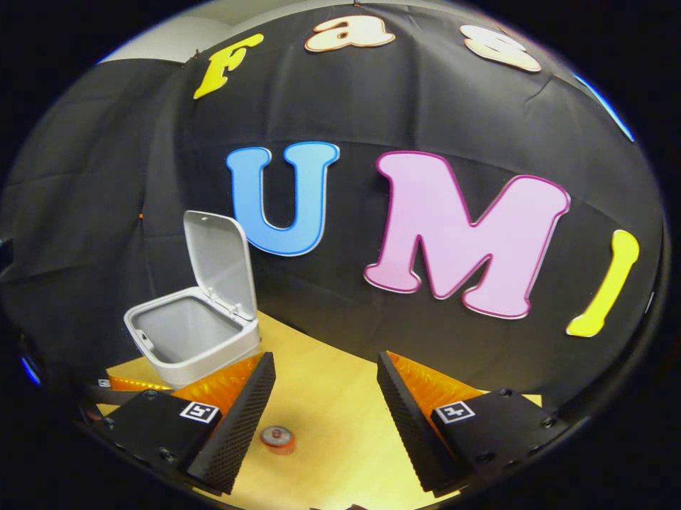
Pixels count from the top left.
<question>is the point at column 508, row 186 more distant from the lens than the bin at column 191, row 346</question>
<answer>no</answer>
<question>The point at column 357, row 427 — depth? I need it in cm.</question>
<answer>37.0 cm</answer>
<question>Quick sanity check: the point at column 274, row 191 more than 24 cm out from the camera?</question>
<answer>yes</answer>
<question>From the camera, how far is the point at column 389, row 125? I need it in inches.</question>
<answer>13.8 in</answer>
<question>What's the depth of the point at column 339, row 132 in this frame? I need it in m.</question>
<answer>0.397 m</answer>
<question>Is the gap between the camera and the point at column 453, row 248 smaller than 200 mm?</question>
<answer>no</answer>
